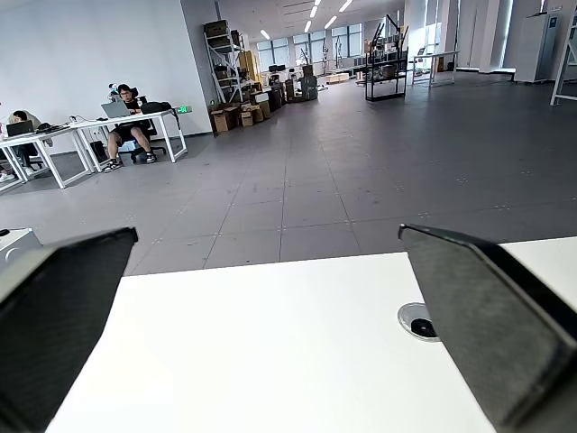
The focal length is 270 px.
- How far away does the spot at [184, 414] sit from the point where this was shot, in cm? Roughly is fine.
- 30 centimeters
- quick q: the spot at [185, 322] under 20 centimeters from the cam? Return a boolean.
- false
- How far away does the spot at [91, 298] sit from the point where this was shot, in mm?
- 78 millimeters
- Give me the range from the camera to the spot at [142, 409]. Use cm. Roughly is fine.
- 31 centimeters
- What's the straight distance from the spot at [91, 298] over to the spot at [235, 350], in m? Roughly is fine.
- 0.32 meters
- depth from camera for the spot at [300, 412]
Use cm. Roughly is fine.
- 29 centimeters
